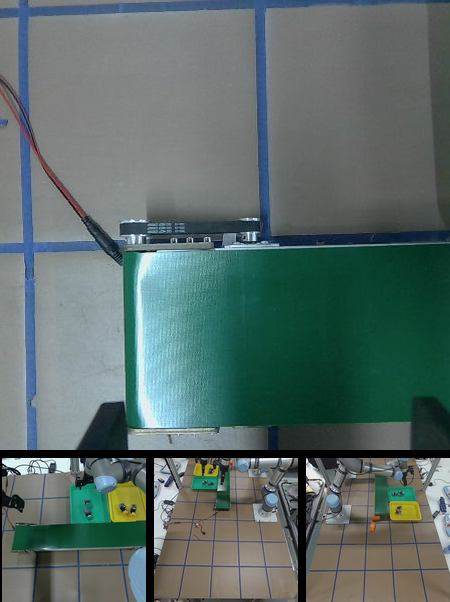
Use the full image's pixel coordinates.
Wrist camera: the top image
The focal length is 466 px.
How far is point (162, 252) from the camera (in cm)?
39.4
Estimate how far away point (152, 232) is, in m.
0.399
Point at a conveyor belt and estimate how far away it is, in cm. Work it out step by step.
Pixel: (326, 331)
Edges: (334, 247), (340, 421)
Size in pixels = sqrt((340 - 334)**2 + (421 - 247)**2) = 174 px
True size ~ 14.6 cm
Depth = focal length * true size / size in pixels = 466 * 14.6 / 174 = 39.1 cm
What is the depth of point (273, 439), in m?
0.463
